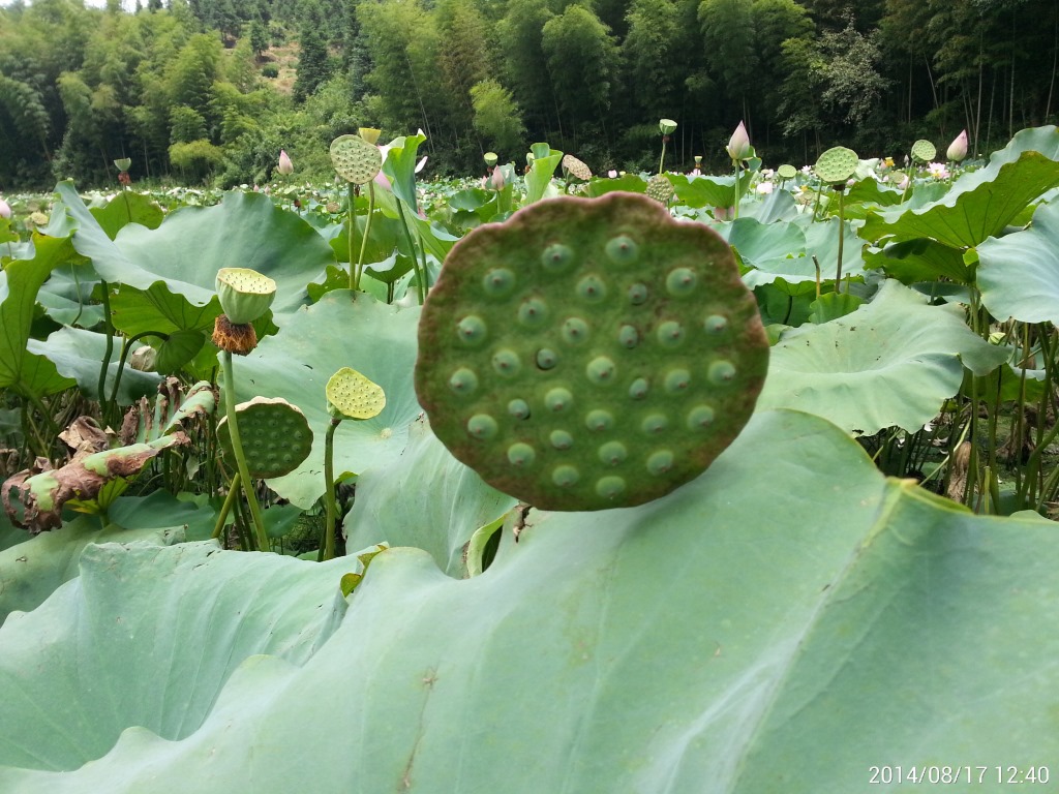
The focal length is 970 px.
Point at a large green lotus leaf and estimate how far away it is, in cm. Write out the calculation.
Position in the image: (204, 252)
Edges: (79, 252), (333, 254)
Span in pixels = sqrt((333 - 79)**2 + (254 - 252)**2) = 254 px
Physical span ~ 45.3 cm
Distance from the camera = focal length * physical span / span in pixels = 970 * 45.3 / 254 = 173.0 cm
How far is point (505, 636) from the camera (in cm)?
56.8
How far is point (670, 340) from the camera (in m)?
0.571
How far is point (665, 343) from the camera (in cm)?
57.1
